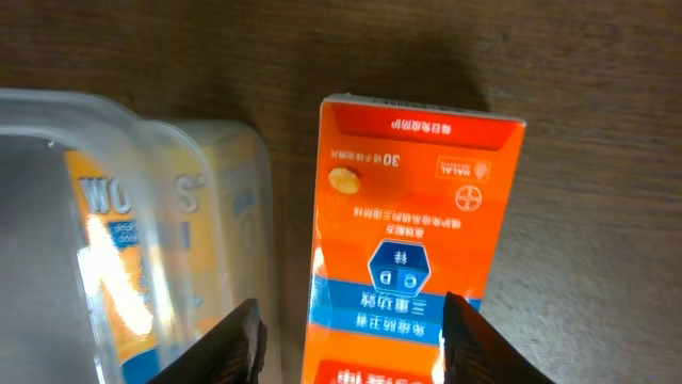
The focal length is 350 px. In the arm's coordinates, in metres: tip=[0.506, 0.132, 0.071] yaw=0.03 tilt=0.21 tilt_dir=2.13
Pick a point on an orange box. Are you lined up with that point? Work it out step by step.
Orange box: pixel (418, 159)
Spot straight below the gripper: (348, 260)
Offset right in the image ~ 0.023 m
Offset up in the image ~ 0.038 m
Image right, in the arm's axes = (cos(yaw), sin(yaw)) = (cos(0.03), sin(0.03)) = (1.000, 0.030)
Image up, in the arm's axes = (-sin(yaw), cos(yaw)) = (-0.030, 1.000)
Move = offset right * image right + offset up * image up = 0.023 * (1.000, 0.030) + 0.038 * (-0.030, 1.000) = (0.022, 0.039) m
Goal = tip + move = (0.506, 0.132) + (0.022, 0.039) = (0.528, 0.171) m
Length of the move = sqrt(0.022**2 + 0.039**2) = 0.045 m
Lined up (within 0.02 m)? 0.045 >= 0.02, so no
